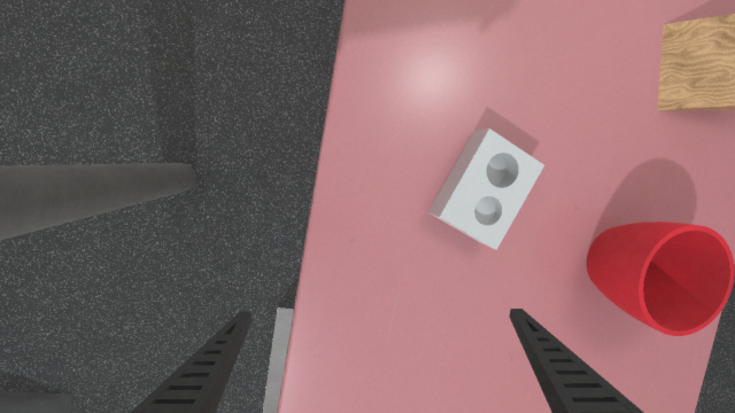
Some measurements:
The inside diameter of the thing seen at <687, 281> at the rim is 3.7 in.
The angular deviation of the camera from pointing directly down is 13 degrees.
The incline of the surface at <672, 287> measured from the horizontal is 79 degrees.
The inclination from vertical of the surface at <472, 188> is 90 degrees.
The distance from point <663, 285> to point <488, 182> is 9.3 in.
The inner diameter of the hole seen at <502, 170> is 1.3 in.
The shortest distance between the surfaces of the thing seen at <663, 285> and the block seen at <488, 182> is 4.1 in.
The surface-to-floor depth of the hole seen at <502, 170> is 0.9 in.
